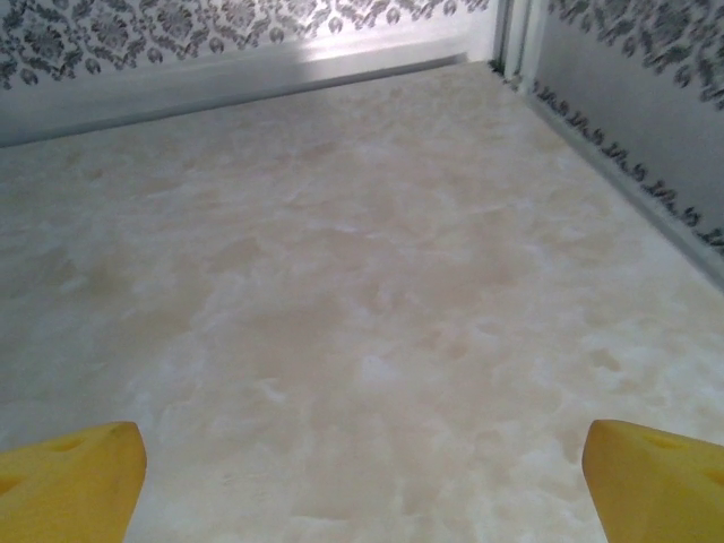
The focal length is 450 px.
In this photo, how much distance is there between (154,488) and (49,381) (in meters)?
0.09

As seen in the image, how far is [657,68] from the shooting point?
1.064 feet

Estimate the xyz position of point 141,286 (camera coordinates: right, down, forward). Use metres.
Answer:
(-0.135, 0.006, 0.270)

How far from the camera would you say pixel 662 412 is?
0.623 feet

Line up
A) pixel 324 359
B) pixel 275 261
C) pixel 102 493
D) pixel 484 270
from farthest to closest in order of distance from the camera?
pixel 275 261
pixel 484 270
pixel 324 359
pixel 102 493

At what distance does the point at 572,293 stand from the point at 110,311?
262mm

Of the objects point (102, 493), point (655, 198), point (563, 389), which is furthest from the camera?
point (655, 198)

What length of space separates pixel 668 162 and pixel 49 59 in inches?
21.41

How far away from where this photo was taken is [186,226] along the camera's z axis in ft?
1.01

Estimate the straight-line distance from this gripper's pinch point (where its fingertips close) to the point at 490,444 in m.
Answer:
0.11

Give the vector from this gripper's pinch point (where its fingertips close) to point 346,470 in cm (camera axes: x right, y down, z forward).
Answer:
(-0.7, 4.6, 9.2)

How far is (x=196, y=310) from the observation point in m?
0.25

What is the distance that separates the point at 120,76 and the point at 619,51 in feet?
1.49

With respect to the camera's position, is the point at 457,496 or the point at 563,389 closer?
the point at 457,496

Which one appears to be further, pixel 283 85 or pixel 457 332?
pixel 283 85

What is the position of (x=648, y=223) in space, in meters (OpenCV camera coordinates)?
(0.175, -0.032, 0.270)

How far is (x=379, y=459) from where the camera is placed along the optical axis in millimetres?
187

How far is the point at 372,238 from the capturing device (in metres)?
0.28

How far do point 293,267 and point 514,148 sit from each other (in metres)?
0.20

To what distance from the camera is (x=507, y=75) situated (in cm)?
48.1

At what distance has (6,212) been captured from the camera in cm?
33.9

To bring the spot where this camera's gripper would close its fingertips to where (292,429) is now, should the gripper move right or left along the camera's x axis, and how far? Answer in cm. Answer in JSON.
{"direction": "left", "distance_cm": 3.2}

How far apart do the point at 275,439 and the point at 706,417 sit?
18.5cm

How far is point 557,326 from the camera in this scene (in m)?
0.23

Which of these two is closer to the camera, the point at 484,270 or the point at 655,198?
the point at 484,270

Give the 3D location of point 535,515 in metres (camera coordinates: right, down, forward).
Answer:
(0.066, 0.091, 0.167)

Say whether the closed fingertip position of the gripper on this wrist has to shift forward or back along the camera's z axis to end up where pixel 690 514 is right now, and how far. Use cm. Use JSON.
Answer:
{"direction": "back", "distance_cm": 2.7}
